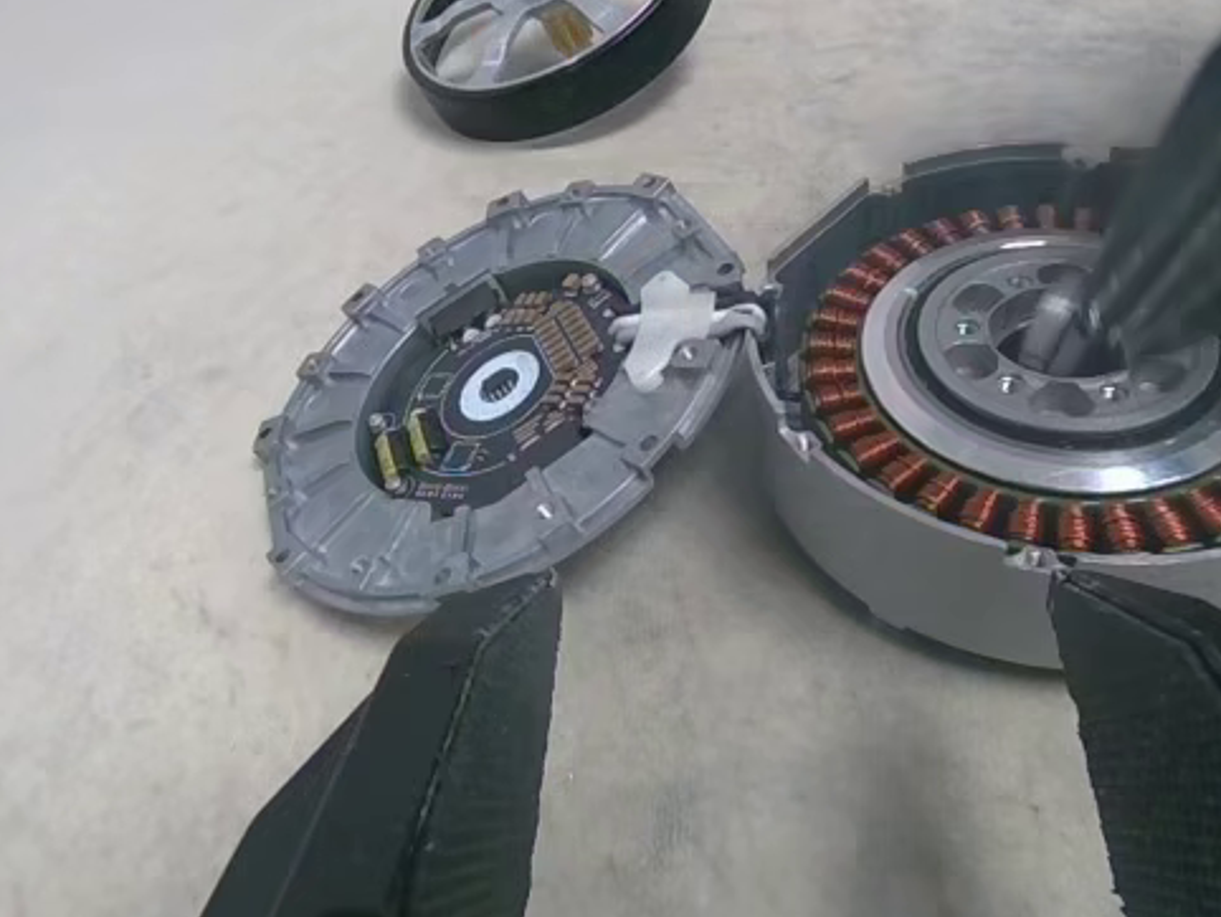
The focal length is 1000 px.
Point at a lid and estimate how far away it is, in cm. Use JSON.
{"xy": [477, 424], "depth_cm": 14.7}
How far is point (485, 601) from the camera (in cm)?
9.6
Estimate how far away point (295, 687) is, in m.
0.136
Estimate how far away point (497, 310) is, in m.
0.163
